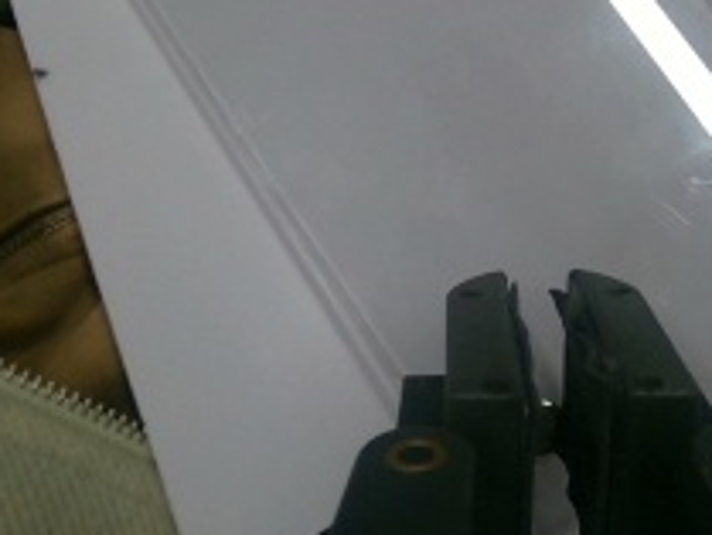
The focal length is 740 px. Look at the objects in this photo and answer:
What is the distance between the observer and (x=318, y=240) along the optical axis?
0.407 ft

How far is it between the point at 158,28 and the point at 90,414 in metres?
0.086

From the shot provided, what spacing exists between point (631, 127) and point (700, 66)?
17mm

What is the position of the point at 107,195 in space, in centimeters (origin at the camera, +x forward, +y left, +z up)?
(15.4, 4.8, 1.4)

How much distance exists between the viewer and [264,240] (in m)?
0.129

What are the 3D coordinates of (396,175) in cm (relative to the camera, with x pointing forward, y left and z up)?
(12.5, -0.7, 1.5)

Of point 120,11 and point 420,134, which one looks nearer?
point 420,134

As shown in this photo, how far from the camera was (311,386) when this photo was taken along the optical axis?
114 mm

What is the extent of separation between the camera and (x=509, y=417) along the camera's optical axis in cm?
7.6

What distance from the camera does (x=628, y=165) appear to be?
11.3 centimetres

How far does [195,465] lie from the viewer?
0.133 metres

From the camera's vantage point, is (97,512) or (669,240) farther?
(97,512)

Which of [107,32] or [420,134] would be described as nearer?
[420,134]

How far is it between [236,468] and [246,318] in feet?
0.089

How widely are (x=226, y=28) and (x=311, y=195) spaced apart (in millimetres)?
49

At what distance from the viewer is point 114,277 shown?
148 millimetres

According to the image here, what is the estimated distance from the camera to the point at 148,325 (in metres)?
0.144

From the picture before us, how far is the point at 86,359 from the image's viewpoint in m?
0.197

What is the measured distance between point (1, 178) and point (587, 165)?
176mm

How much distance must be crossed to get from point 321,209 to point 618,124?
0.168ft

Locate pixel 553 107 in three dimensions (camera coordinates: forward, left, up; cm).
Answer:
(12.3, -3.4, 2.7)

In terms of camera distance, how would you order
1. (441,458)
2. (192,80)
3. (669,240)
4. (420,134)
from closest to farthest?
(441,458) → (669,240) → (420,134) → (192,80)

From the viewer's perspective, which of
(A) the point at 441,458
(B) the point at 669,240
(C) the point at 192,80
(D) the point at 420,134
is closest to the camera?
(A) the point at 441,458
